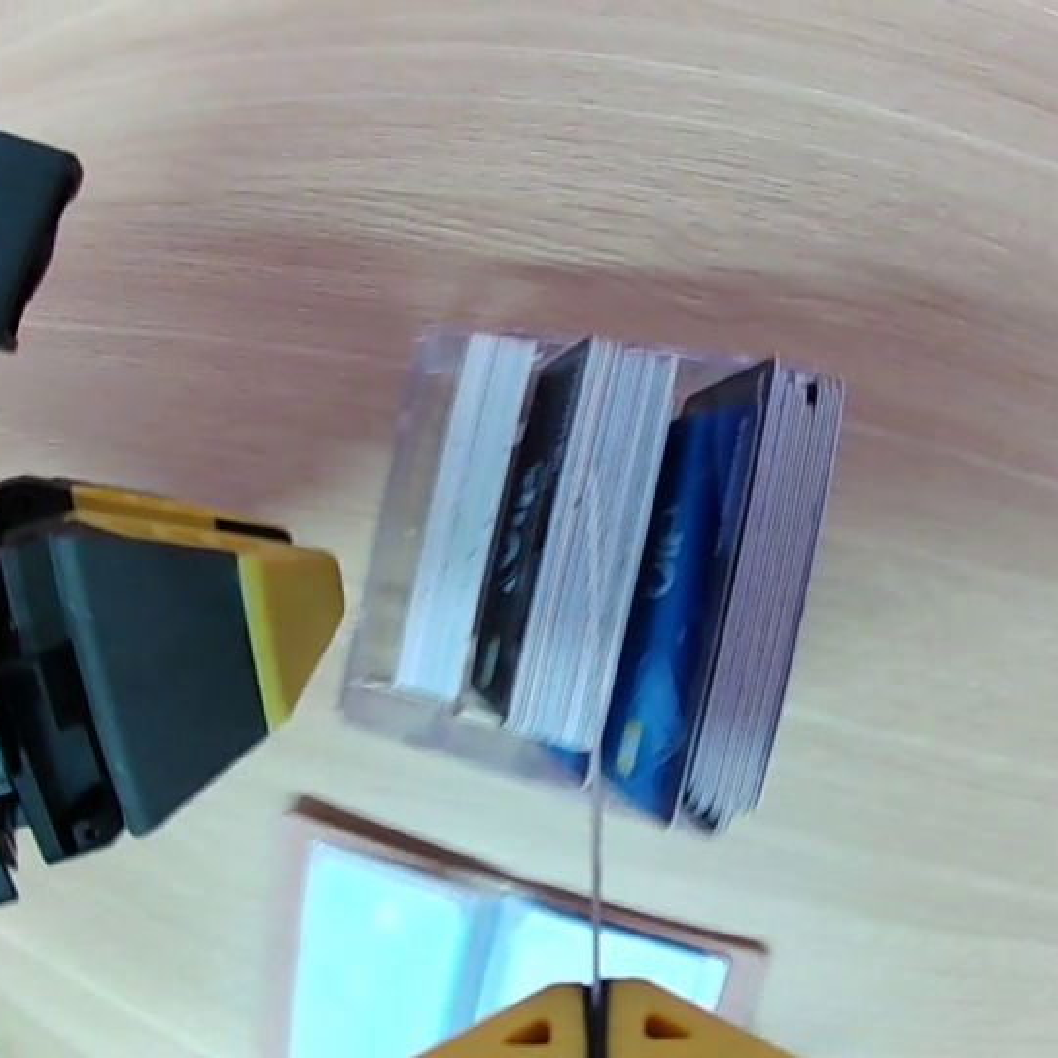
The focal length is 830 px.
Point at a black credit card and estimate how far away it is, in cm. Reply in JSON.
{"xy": [543, 446], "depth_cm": 17.9}
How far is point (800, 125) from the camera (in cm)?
22.7
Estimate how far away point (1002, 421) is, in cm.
21.8
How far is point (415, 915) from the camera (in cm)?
23.6
